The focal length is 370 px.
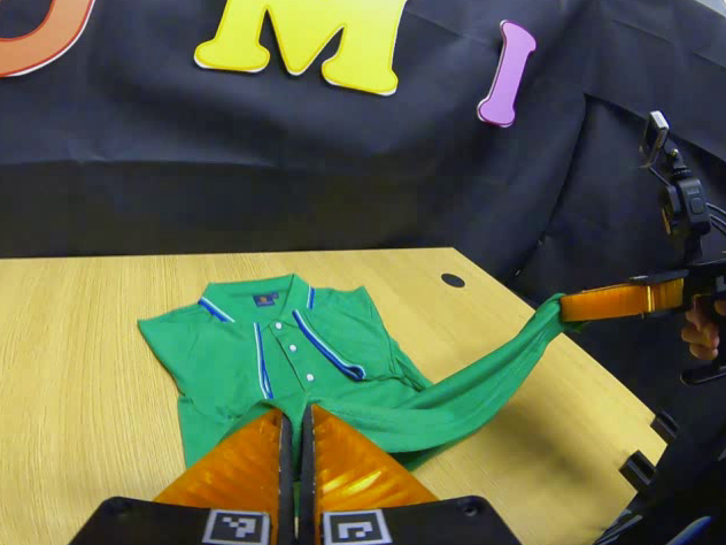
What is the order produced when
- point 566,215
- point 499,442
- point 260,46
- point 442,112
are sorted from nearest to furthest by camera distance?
1. point 499,442
2. point 260,46
3. point 442,112
4. point 566,215

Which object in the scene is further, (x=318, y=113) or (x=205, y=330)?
(x=318, y=113)

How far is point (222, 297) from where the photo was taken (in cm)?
47.2

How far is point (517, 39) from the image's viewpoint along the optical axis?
60.0cm

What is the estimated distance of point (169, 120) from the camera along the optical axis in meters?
0.420

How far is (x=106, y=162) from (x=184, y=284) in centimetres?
23.4

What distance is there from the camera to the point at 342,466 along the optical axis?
0.321 ft

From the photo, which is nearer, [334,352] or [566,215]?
[334,352]

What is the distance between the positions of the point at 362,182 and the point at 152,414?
528 millimetres

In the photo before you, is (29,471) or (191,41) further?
(191,41)

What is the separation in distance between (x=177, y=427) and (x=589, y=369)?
63.0 centimetres

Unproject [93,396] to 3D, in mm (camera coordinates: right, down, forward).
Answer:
(-251, 139, 263)

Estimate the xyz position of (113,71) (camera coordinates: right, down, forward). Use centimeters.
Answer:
(-32.3, -31.2, 33.9)

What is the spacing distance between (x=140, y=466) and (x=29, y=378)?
6.43 inches

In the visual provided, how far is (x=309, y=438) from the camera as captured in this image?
11.5cm

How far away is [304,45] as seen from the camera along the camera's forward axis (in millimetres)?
453

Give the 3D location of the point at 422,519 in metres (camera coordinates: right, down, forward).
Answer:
(0.016, 0.063, 0.065)

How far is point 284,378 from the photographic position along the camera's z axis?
369 mm

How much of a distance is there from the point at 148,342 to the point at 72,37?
48.2 centimetres

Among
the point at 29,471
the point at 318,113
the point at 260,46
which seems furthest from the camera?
the point at 318,113

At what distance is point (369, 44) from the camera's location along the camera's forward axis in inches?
19.49

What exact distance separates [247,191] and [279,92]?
184mm

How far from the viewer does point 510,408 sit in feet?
1.361
